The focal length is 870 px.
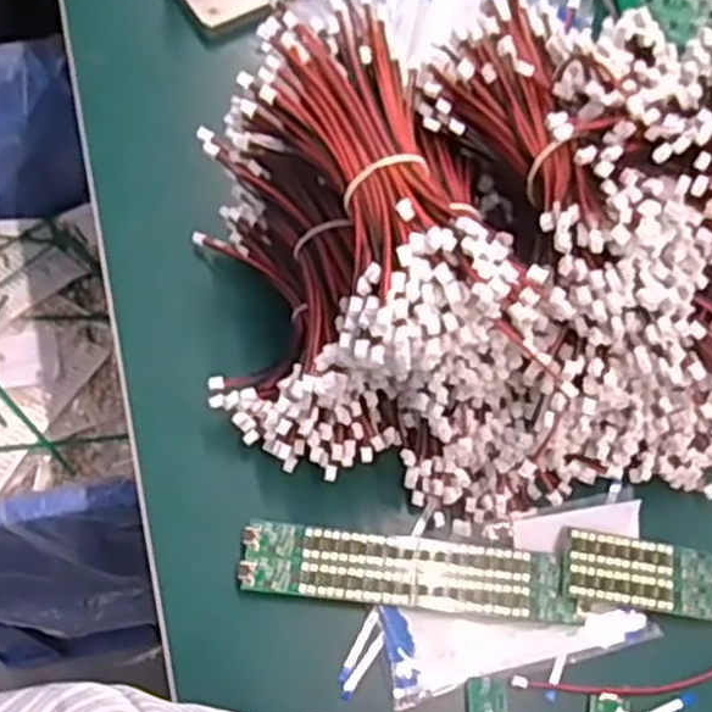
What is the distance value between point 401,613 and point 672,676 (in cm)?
13.4

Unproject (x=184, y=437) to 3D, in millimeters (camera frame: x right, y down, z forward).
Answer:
(-89, 43, 443)

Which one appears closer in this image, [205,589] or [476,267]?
[476,267]

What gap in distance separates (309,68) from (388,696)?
0.929 ft

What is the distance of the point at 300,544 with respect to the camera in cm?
41.7

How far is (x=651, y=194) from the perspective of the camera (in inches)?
14.03

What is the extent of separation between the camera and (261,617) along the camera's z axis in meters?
0.408

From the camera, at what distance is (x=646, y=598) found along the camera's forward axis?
0.416m

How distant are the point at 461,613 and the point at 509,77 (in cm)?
24.5

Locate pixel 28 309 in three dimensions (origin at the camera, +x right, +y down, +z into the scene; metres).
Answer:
(-0.298, -0.040, 0.791)

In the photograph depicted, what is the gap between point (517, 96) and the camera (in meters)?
0.399

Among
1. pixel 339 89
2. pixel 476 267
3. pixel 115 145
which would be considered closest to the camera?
pixel 476 267

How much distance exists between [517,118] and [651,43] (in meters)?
0.067

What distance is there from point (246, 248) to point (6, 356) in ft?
1.242

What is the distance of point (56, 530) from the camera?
0.592 metres

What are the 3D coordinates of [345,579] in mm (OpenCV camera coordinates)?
(-5, 109, 410)

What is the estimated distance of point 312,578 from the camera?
0.410 meters

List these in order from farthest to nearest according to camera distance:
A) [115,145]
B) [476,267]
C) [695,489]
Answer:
1. [115,145]
2. [695,489]
3. [476,267]

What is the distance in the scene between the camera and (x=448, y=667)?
1.314 feet

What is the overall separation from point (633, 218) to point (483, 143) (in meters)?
0.098

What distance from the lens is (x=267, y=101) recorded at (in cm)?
38.3

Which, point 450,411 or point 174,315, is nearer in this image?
point 450,411

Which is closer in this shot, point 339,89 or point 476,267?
point 476,267
